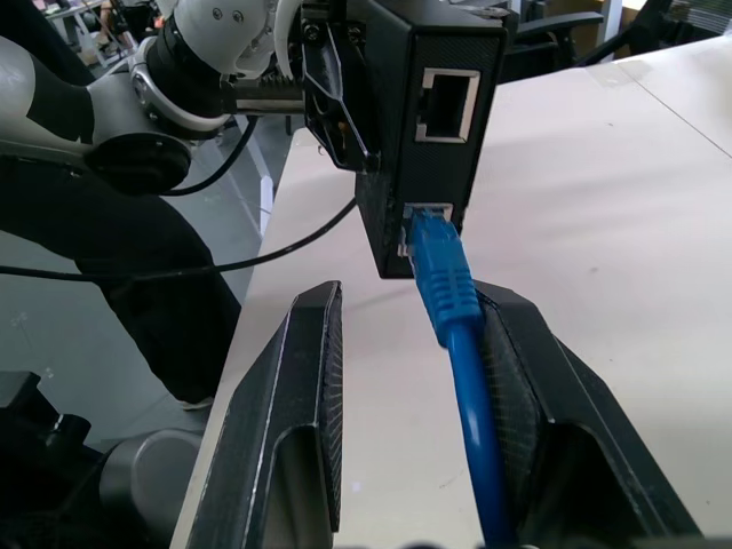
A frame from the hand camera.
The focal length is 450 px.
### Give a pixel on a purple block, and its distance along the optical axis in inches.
This photo doesn't show any purple block.

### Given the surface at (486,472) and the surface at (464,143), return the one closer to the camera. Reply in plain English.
The surface at (486,472) is closest.

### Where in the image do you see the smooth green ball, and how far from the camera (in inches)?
This photo doesn't show any smooth green ball.

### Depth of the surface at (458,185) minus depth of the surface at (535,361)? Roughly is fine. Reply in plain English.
The surface at (458,185) sits 2 inches further back.

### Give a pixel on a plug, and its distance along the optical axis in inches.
(442,256), 4 inches

